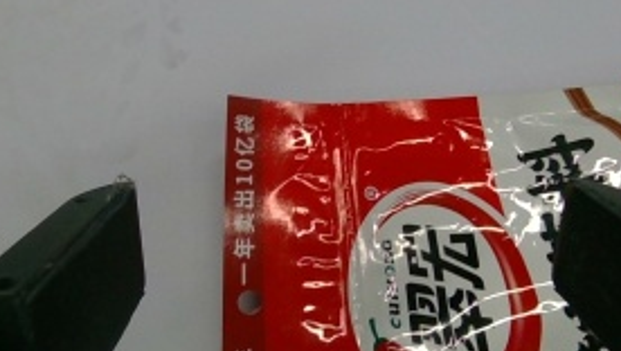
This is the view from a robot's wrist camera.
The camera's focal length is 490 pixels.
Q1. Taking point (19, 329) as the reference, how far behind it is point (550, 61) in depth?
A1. About 160 mm.

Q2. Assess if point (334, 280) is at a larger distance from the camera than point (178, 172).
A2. No

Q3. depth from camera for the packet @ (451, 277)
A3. It's roughly 170 mm from the lens.

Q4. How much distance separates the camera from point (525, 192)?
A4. Somewhere near 183 mm.

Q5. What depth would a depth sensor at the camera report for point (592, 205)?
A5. Depth: 87 mm.

